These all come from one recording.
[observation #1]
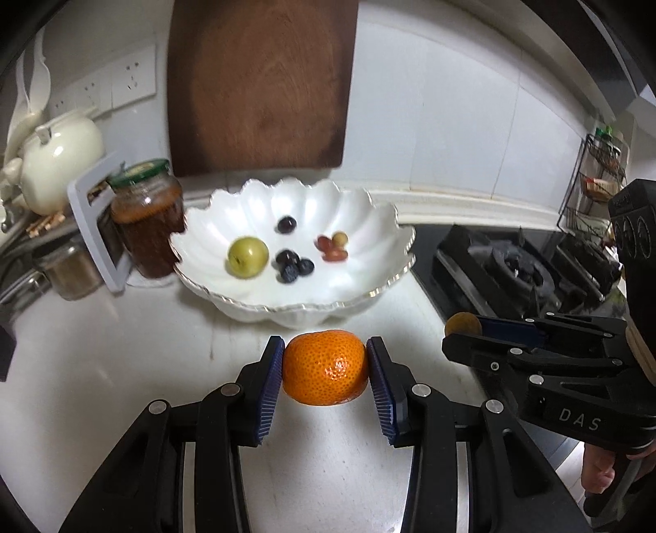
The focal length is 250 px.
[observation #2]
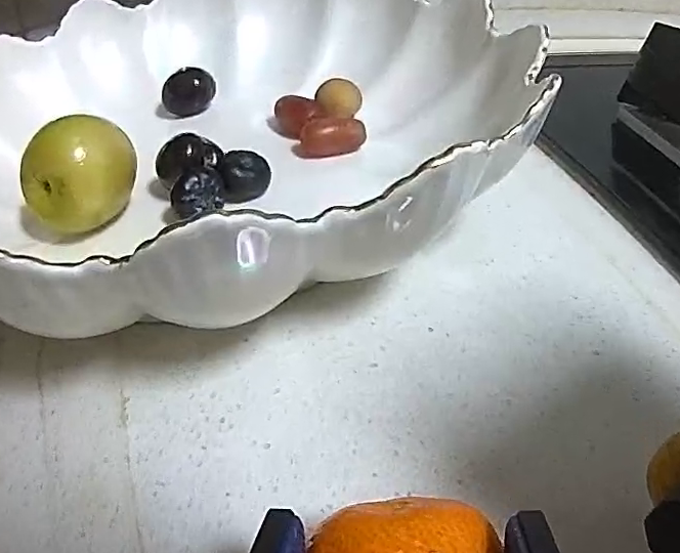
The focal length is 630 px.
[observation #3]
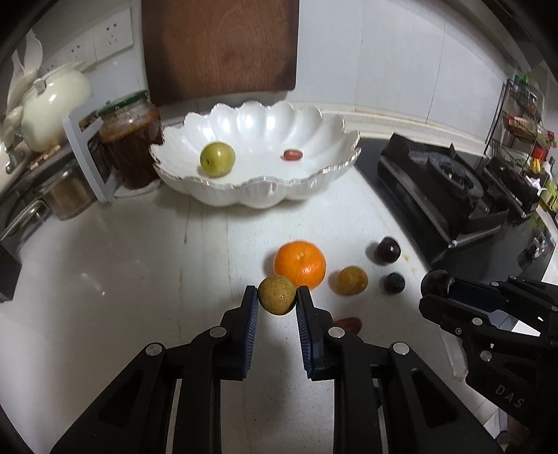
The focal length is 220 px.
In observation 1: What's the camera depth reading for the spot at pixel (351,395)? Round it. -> approx. 11 centimeters
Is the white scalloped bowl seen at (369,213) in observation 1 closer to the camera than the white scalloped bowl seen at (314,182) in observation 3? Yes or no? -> no
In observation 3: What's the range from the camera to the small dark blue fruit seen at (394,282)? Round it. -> approx. 18 centimeters
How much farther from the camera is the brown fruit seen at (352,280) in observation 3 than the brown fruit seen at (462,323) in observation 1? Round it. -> 3 centimeters
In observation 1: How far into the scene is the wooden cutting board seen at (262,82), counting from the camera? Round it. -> approx. 26 centimeters
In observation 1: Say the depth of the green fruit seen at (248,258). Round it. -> approx. 27 centimeters
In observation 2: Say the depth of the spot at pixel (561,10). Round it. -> approx. 43 centimeters
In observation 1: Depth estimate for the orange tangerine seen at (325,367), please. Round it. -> approx. 11 centimeters
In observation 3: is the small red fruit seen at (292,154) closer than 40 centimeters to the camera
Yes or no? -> yes
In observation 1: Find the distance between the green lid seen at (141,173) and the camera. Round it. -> approx. 21 centimeters
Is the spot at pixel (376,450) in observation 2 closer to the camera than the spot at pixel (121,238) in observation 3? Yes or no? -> yes
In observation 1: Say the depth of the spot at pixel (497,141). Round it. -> approx. 41 centimeters
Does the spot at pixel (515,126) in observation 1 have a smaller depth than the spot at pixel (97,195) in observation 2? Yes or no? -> no
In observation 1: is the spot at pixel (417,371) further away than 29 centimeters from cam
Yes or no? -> no
